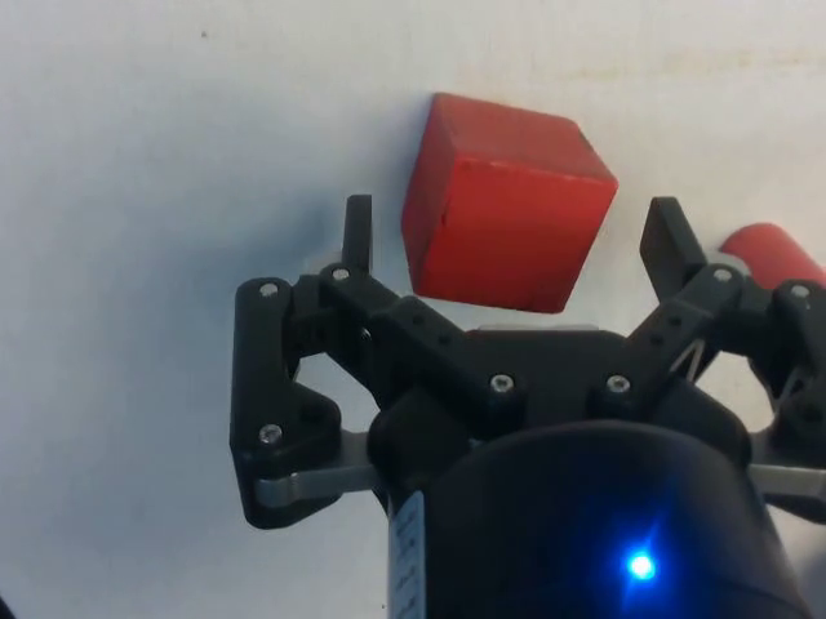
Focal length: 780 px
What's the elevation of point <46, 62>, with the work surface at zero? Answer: 0.000 meters.
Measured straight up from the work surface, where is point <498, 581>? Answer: 0.190 meters.
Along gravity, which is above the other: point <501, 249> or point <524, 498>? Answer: Point <524, 498>.
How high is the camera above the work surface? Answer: 0.253 meters.
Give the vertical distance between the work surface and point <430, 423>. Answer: 0.149 meters.
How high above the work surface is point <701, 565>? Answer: 0.192 meters.
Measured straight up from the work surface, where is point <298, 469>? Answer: 0.148 meters.
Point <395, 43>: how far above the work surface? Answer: 0.000 meters.
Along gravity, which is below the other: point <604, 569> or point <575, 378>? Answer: Point <575, 378>.
